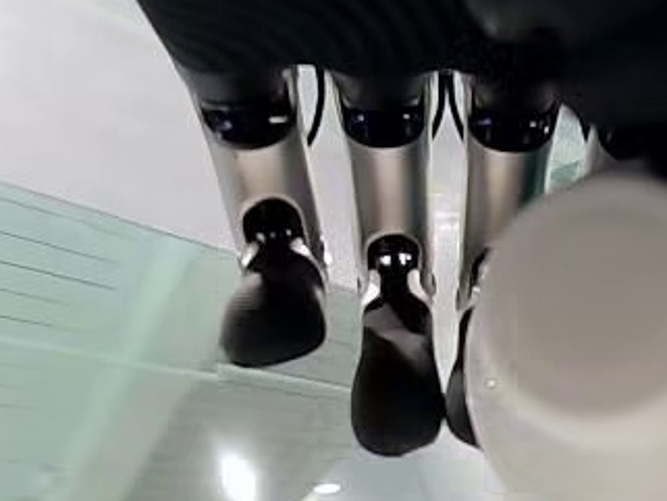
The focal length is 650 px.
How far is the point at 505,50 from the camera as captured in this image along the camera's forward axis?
76mm

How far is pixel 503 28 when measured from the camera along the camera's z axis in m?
0.071

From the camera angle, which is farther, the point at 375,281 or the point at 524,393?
the point at 375,281

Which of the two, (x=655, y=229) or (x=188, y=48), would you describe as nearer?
(x=655, y=229)

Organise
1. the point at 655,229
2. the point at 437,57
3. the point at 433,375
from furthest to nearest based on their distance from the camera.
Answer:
the point at 433,375, the point at 437,57, the point at 655,229

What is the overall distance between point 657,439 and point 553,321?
0.72 inches

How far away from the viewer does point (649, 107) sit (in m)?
0.064

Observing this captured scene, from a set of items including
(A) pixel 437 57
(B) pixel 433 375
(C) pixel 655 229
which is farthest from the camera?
(B) pixel 433 375

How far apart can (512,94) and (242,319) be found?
0.210 ft

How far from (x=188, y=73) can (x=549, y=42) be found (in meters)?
0.055

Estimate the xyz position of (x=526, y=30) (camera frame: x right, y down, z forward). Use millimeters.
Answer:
(20, -22, 69)

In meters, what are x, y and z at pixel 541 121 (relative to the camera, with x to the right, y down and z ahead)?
(0.037, -0.023, 0.117)

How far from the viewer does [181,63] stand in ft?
0.327

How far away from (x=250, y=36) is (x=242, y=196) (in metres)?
0.048

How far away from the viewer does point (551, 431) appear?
6.9 centimetres

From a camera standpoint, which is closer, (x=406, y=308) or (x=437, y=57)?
(x=437, y=57)

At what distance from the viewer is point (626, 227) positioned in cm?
6.5

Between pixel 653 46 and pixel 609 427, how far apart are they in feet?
0.120

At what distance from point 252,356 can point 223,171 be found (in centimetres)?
3.9

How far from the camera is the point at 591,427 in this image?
0.063 m

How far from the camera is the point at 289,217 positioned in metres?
0.141

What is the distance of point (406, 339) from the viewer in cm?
13.6

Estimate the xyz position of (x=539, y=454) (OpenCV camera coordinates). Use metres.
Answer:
(0.027, 0.027, 0.081)
